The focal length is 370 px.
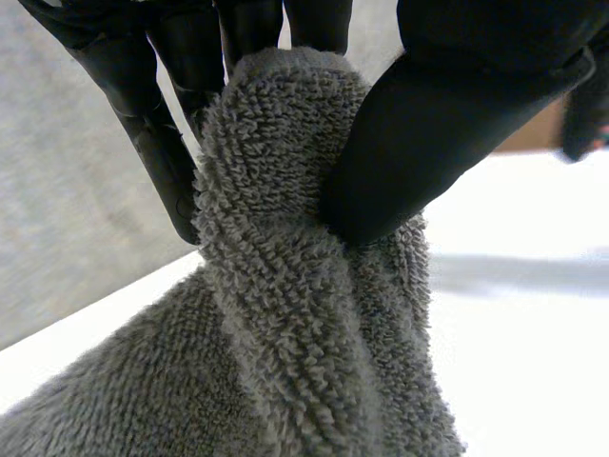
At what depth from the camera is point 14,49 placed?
51.3cm

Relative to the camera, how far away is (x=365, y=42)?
1.012m

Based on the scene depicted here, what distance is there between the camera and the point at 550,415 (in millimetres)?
304

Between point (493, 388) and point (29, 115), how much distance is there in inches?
26.49

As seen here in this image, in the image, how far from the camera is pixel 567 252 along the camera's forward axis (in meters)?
0.498

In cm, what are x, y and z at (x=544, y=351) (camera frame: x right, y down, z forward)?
(23.4, 11.8, 36.2)

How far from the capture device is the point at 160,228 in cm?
66.4

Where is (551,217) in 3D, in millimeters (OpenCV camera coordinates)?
(389, -22, 586)

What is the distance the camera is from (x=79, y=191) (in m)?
0.579

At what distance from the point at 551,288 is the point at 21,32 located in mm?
774

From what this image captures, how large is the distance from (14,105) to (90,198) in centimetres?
15.8

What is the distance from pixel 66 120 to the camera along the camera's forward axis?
55.9cm

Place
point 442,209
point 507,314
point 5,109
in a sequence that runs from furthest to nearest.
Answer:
point 442,209 → point 5,109 → point 507,314

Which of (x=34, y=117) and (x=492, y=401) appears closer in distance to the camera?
(x=492, y=401)

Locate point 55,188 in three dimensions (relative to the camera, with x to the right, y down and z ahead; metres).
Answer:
(-0.377, -0.066, 0.558)

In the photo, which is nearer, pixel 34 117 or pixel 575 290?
pixel 575 290

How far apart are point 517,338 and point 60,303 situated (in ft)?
2.073

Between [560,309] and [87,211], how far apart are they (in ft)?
2.179

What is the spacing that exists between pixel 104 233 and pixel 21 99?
22.0 centimetres

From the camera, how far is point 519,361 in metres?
0.357

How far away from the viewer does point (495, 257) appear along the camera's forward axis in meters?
0.527

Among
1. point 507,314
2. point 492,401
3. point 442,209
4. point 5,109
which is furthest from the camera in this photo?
point 442,209

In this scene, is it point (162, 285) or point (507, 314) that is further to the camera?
point (162, 285)
